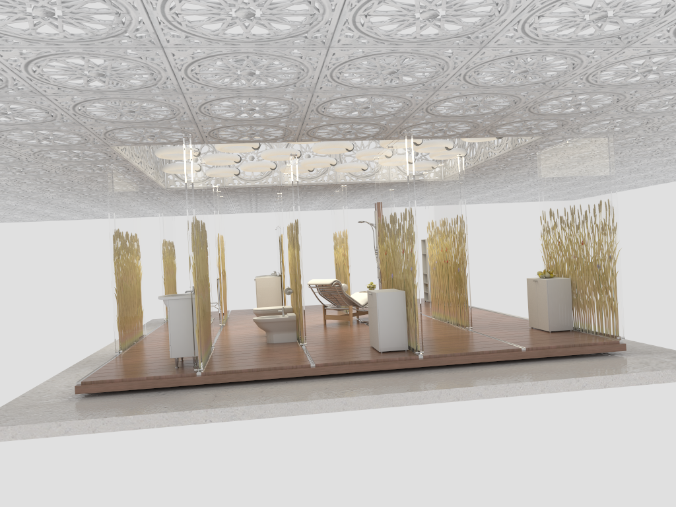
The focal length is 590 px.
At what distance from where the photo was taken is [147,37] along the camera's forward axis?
4102mm

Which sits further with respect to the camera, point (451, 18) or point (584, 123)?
point (584, 123)

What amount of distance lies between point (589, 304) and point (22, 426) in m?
6.62

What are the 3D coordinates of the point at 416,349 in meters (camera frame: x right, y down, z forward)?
(0.91, 1.11, 6.76)

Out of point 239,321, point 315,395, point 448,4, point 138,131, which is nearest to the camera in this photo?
point 448,4

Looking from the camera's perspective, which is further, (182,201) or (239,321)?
(182,201)

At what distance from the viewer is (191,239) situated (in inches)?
257

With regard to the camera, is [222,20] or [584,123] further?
[584,123]

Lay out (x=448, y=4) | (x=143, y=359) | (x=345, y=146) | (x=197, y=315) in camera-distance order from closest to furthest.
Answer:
(x=448, y=4)
(x=197, y=315)
(x=143, y=359)
(x=345, y=146)

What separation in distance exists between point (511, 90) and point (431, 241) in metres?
4.45

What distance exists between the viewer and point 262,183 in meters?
12.8

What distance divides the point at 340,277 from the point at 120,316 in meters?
5.51

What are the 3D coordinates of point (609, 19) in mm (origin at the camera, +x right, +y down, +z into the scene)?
(1946, -1677, 4194)

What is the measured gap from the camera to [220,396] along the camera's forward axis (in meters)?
5.94

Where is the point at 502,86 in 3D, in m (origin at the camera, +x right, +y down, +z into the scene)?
(1.64, -1.66, 5.82)

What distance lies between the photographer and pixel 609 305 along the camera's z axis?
23.6ft

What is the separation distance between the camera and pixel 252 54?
179 inches

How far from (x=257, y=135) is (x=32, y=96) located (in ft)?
9.13

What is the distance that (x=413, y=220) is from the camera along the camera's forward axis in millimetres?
6828

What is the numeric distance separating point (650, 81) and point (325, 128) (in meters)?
3.61

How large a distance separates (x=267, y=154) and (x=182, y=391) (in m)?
5.10

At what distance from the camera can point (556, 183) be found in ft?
27.3

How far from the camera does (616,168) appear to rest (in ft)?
42.1
